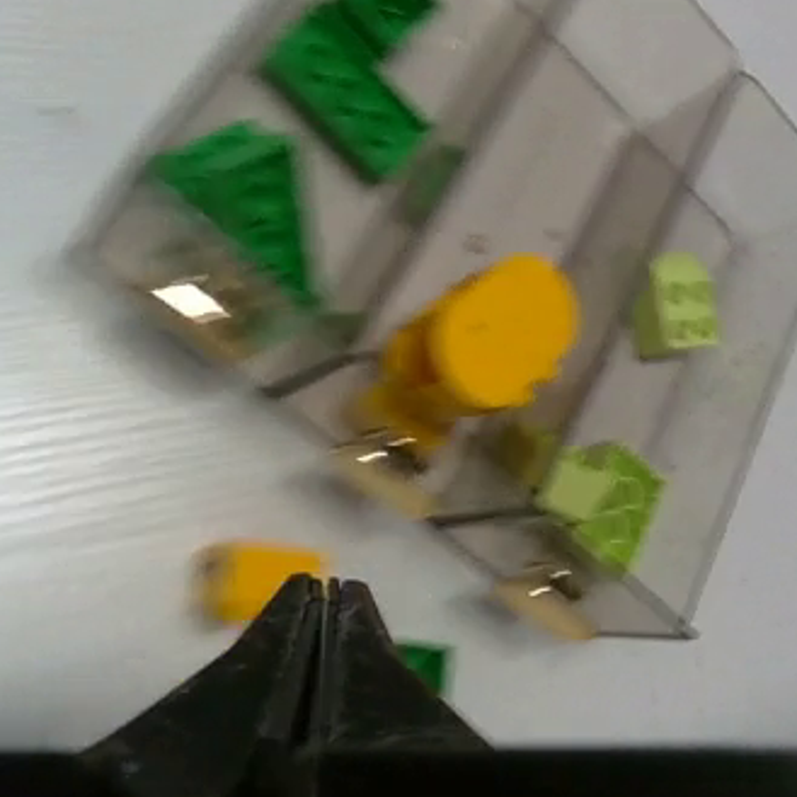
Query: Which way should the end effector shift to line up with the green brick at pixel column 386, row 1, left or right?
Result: right
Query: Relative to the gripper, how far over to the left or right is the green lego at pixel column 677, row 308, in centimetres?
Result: right 14.1
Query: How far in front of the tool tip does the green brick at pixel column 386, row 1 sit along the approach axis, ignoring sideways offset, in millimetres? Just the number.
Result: 280
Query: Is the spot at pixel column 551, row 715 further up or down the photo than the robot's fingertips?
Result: down
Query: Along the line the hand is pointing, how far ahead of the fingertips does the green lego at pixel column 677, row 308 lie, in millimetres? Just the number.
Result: 241
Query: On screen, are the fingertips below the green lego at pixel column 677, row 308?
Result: yes
